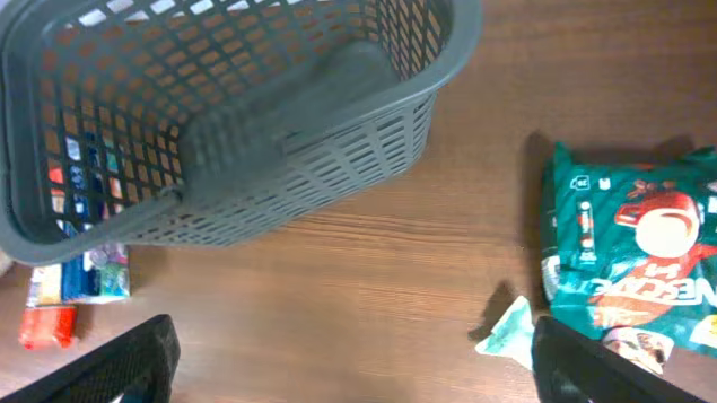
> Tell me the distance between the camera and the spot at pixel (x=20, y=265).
24.8 inches
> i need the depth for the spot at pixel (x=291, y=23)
19.8 inches
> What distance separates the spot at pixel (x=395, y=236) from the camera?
20.3 inches
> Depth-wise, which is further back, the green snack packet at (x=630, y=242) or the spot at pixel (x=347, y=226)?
The spot at pixel (x=347, y=226)
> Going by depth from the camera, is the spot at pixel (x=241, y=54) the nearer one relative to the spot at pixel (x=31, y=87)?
No
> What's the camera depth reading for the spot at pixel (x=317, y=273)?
20.6 inches
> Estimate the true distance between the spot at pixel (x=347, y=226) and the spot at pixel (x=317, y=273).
3.1 inches
